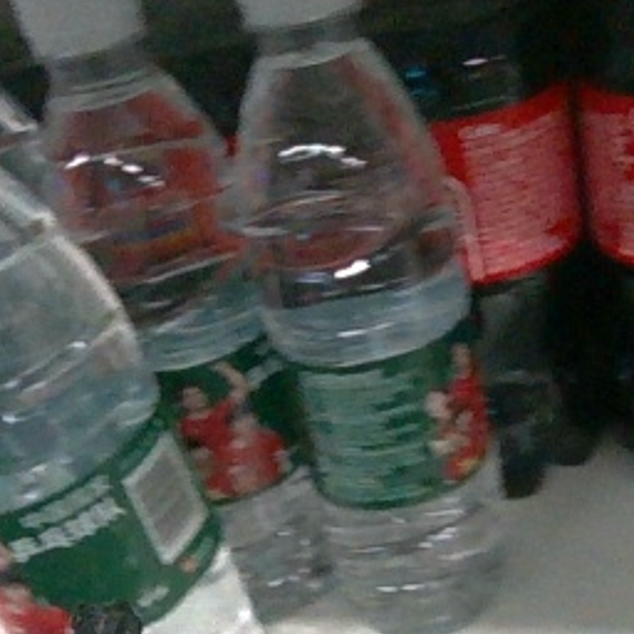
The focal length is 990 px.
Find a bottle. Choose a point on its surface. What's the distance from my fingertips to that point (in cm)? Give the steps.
Where the fingertips would meet: pixel (531, 621), depth ~ 10.1 cm
Bottle: pixel (345, 204), depth ~ 26.7 cm
Forward = object depth - fingertip depth = 26.7 - 10.1 = 16.6 cm
Right of the fingertips ~ -3.6 cm
Down from the fingertips ~ -7.6 cm
Total distance = sqrt(forward**2 + right**2 + down**2) = sqrt(16.6**2 + (-3.6)**2 + (-7.6)**2) = 18.6 cm
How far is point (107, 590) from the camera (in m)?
0.259
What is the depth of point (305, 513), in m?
0.345
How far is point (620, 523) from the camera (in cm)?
37.8
